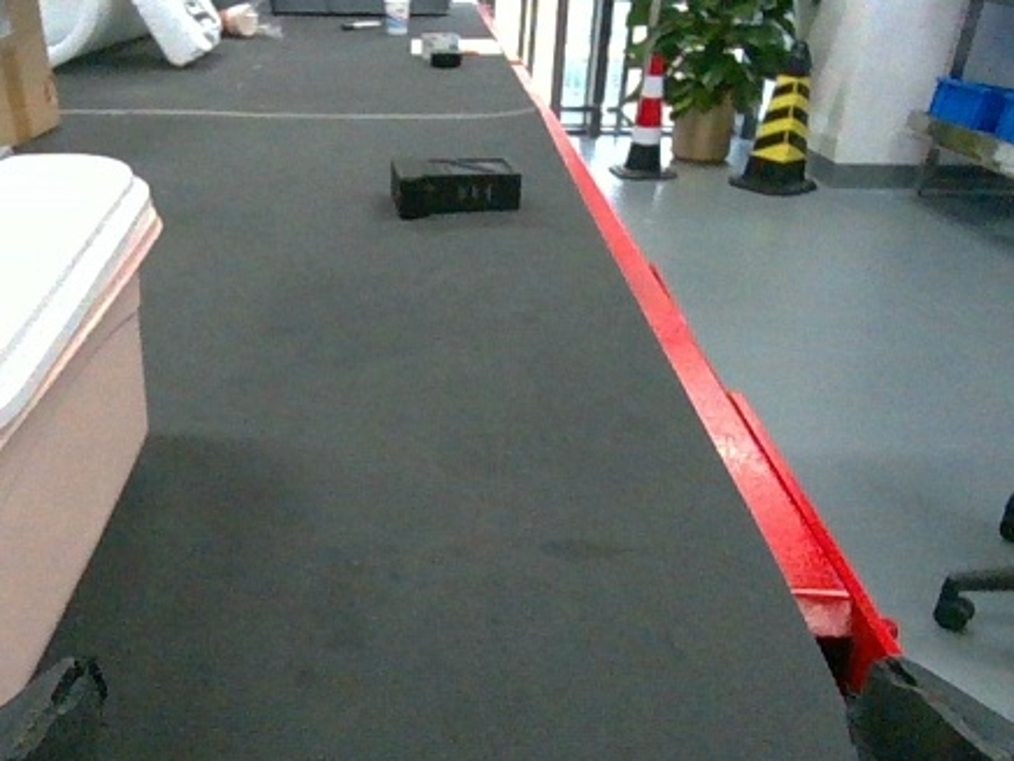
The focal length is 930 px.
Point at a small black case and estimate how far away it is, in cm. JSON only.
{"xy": [459, 189], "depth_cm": 100.4}
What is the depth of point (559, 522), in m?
0.506
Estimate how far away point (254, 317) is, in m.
0.762
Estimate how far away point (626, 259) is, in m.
0.891
